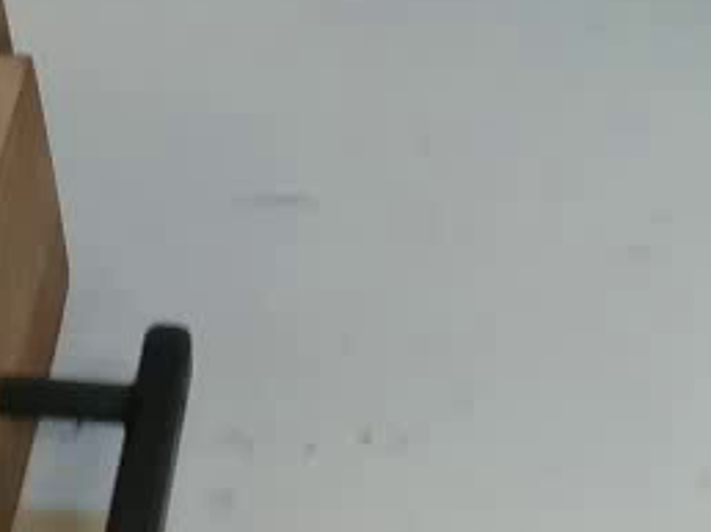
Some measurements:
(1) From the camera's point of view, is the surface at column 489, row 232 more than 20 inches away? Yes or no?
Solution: yes
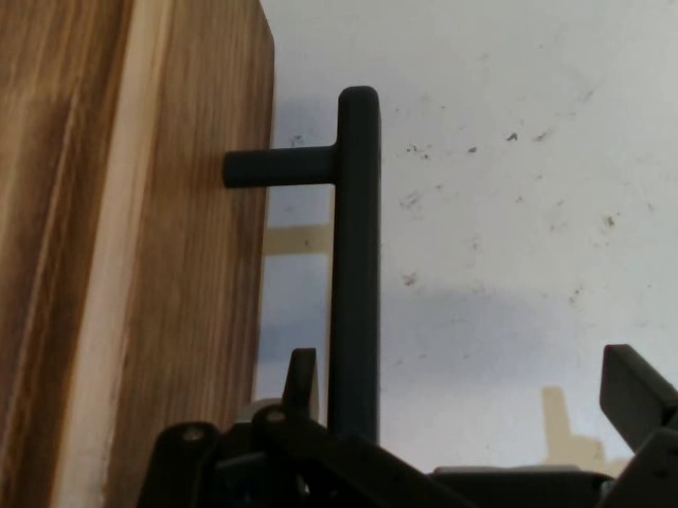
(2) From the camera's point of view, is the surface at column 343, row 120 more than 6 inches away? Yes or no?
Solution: yes
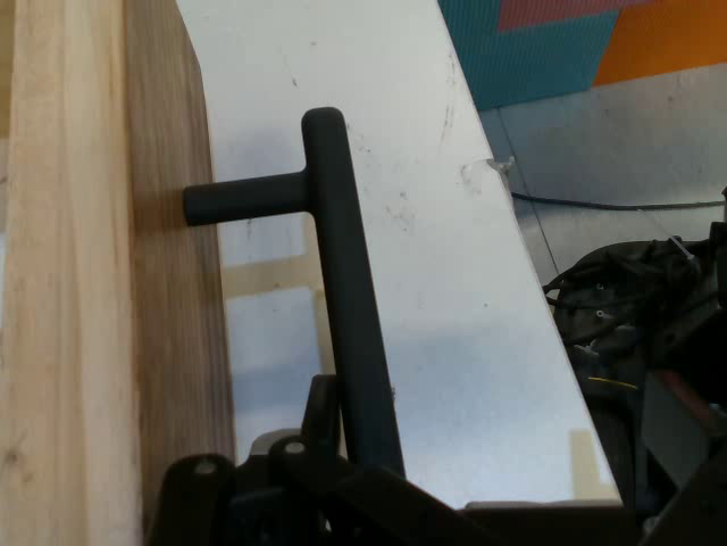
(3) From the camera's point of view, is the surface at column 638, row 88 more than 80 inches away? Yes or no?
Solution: no
